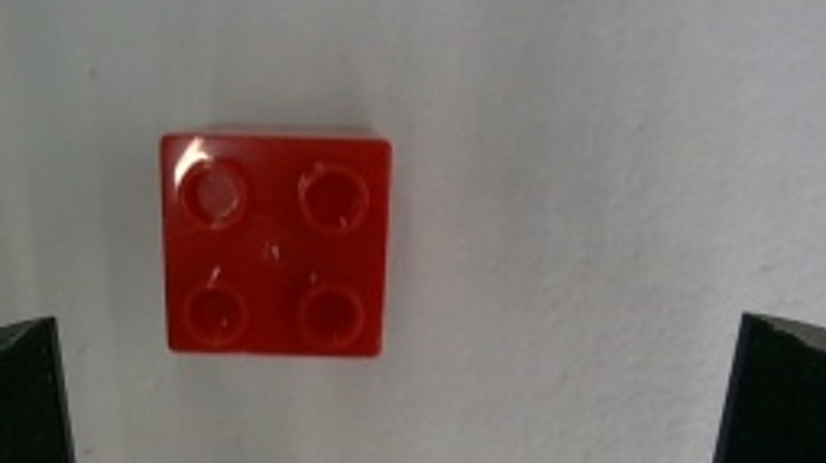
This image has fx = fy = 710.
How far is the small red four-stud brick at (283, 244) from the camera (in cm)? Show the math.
Real size ~ 3.1 cm
Edges: (163, 241), (387, 248)
Size in the image = sqrt((387 - 163)**2 + (248 - 241)**2) = 224 px
Depth = focal length * real size / size in the image = 710 * 3.1 / 224 = 9.8 cm
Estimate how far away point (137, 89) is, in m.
0.130
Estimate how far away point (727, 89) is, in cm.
13.2
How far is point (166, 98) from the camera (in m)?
0.130
